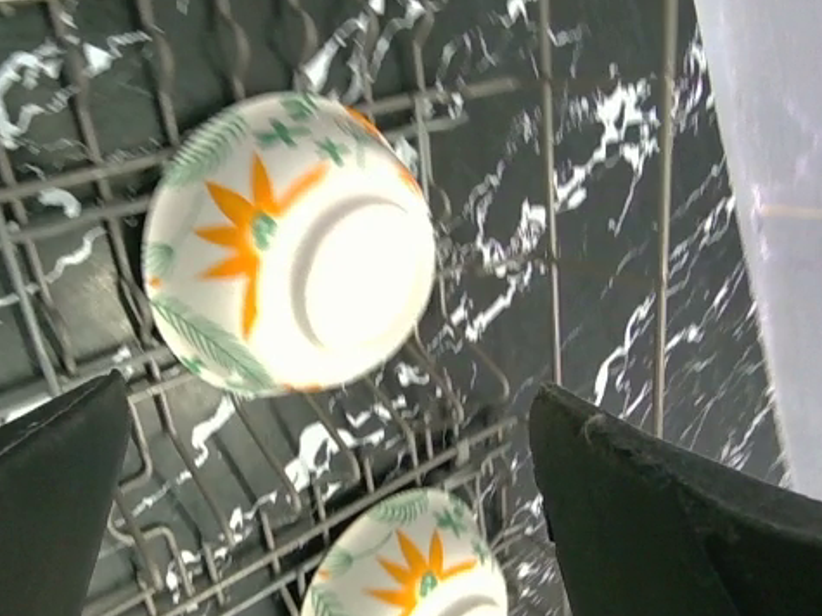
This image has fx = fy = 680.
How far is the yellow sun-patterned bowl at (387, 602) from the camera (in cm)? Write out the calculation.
True size ~ 9.6 cm
Edges: (303, 602), (506, 602)
Apparent size = 506 - 303 = 203 px
Distance from the camera = focal length * true size / apparent size = 680 * 9.6 / 203 = 32.2 cm
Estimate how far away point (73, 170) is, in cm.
23.3
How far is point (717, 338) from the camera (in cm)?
51.2
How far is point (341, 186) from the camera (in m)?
0.222
